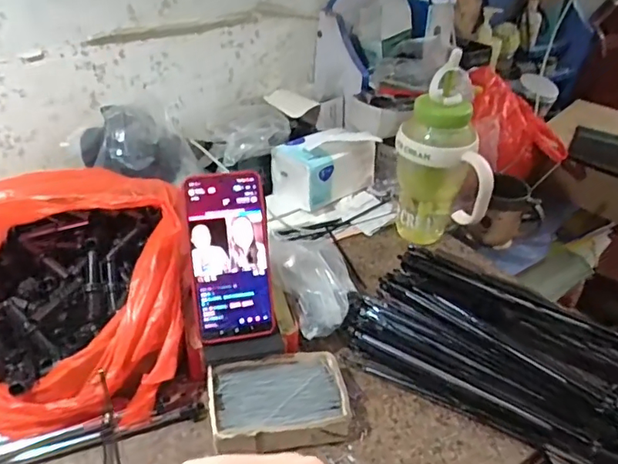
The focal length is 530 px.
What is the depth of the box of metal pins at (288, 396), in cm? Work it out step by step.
Edge pixels: (207, 403), (350, 403)
True size parallel to the image plane ≈ 13.9 cm
Apparent size = 350 - 207 = 143 px
Depth = focal length · true size / apparent size = 530 · 13.9 / 143 = 51.5 cm
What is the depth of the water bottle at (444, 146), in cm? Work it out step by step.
Edge pixels: (457, 47), (460, 225)
True size parallel to the image plane ≈ 23.9 cm
Apparent size = √((460 - 457)² + (225 - 47)²) = 178 px
Depth = focal length · true size / apparent size = 530 · 23.9 / 178 = 71.2 cm
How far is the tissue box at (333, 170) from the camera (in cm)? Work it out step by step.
Edge pixels: (271, 177), (381, 140)
True size parallel to the image plane ≈ 18.1 cm
Apparent size = √((381 - 271)² + (177 - 140)²) = 116 px
Depth = focal length · true size / apparent size = 530 · 18.1 / 116 = 82.7 cm
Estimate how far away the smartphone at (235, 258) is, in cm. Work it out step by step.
Edge pixels: (221, 173), (239, 340)
True size parallel to the image plane ≈ 16.5 cm
Apparent size = √((239 - 221)² + (340 - 173)²) = 168 px
Depth = focal length · true size / apparent size = 530 · 16.5 / 168 = 52.1 cm
